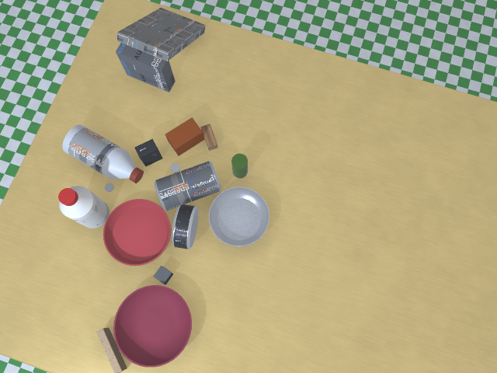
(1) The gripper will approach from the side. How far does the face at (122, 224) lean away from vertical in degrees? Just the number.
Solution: 90
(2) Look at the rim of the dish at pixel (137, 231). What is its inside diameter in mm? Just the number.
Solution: 130
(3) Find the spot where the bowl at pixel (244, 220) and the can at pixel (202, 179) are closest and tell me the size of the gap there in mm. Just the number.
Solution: 5
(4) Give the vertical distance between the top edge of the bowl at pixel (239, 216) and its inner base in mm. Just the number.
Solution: 25
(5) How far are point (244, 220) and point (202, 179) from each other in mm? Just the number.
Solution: 122
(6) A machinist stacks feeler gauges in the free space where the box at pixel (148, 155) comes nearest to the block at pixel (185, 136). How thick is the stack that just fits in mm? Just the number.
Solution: 27
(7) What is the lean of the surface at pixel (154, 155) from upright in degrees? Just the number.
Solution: 0
